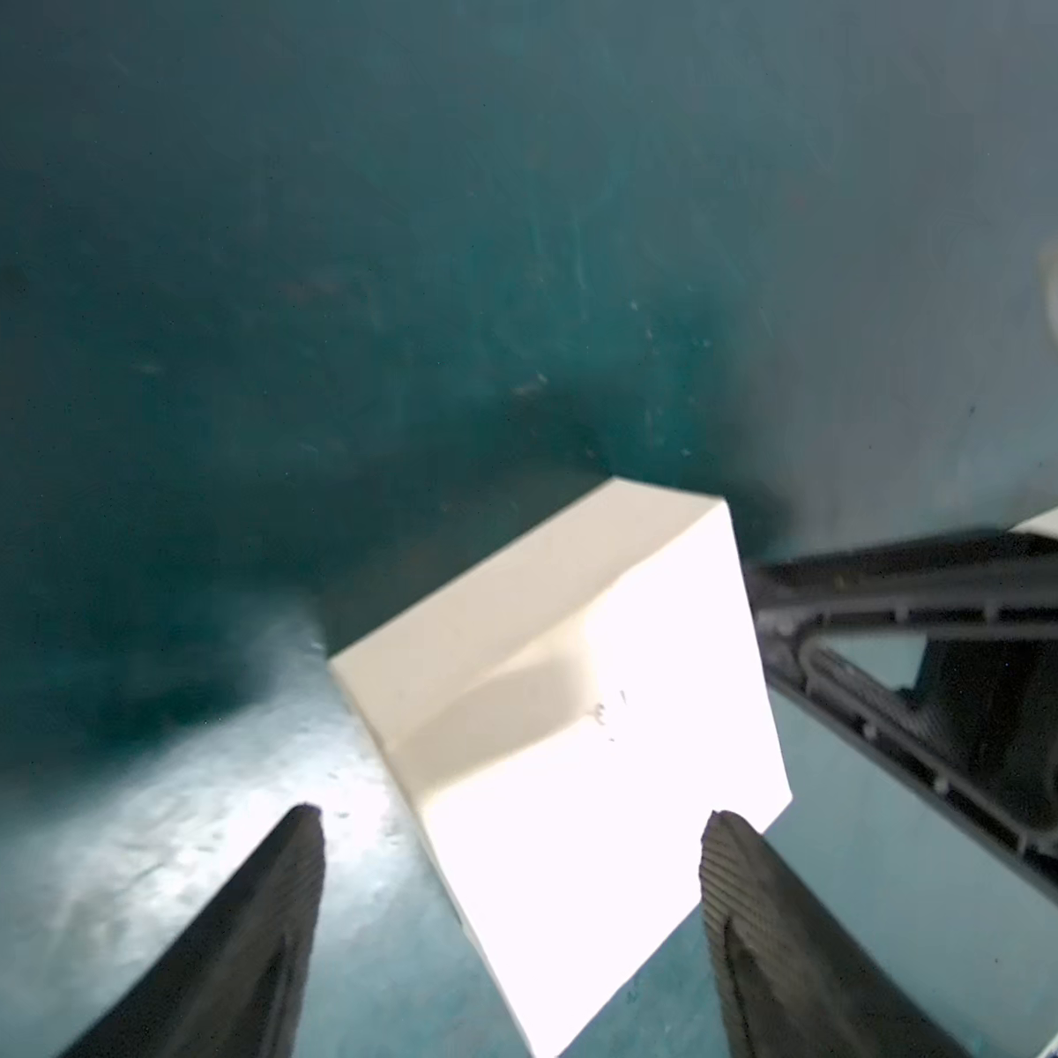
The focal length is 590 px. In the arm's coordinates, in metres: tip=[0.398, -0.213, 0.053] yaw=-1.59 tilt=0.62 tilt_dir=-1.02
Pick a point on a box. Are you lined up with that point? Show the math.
Box: at (574, 697)
Going straight down, the gripper lands at: (503, 835)
Error right in the picture: about 0.016 m
Error up in the picture: about 0.018 m
Picture right, in the arm's axes = (cos(yaw), sin(yaw)) = (cos(-1.59), sin(-1.59)) = (-0.019, -1.000)
Picture up, in the arm's axes = (-sin(yaw), cos(yaw)) = (1.000, -0.019)
Move = error right * picture right + error up * picture up = 0.016 * (-0.019, -1.000) + 0.018 * (1.000, -0.019) = (0.018, -0.016) m
New position = tip + move = (0.398, -0.213) + (0.018, -0.016) = (0.416, -0.229) m
Length of the move = sqrt(0.018^2 + (-0.016)^2) = 0.024 m
Lined up (within 0.02 m)? 0.024 >= 0.02, so no
